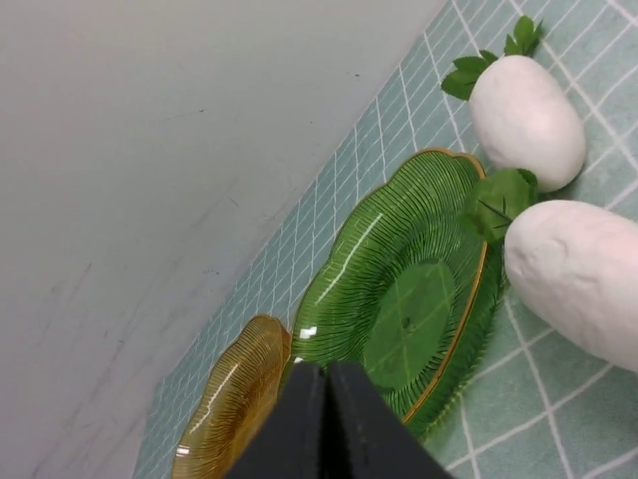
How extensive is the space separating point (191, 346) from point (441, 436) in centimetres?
77.5

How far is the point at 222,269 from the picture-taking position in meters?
0.97

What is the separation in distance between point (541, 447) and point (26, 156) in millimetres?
802

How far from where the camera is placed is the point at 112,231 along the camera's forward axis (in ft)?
3.06

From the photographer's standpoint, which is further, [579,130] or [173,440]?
[173,440]

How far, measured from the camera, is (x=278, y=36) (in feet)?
2.45

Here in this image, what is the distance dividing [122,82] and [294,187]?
26.9 cm

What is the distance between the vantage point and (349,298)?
20.40 inches

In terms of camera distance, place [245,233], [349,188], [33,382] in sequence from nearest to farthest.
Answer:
[349,188] → [245,233] → [33,382]

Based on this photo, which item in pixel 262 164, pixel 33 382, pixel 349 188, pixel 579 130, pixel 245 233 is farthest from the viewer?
pixel 33 382

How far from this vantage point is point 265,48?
2.486 feet

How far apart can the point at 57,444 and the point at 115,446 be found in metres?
0.12

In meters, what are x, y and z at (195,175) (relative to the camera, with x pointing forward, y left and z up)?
(0.869, 0.178, 0.093)

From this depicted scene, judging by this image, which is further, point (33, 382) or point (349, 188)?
point (33, 382)

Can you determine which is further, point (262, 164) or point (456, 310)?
point (262, 164)

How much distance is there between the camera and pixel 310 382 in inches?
4.05

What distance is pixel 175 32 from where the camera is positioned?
0.75 metres

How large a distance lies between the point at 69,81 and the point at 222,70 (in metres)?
0.20

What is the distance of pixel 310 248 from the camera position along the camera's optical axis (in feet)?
2.38

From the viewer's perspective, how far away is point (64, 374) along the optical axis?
1.13m

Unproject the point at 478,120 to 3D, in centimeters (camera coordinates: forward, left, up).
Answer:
(38.8, -10.2, 7.5)

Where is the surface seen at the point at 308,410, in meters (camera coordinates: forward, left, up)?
(0.093, 0.002, -0.026)

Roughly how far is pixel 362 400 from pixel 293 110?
73.7 centimetres
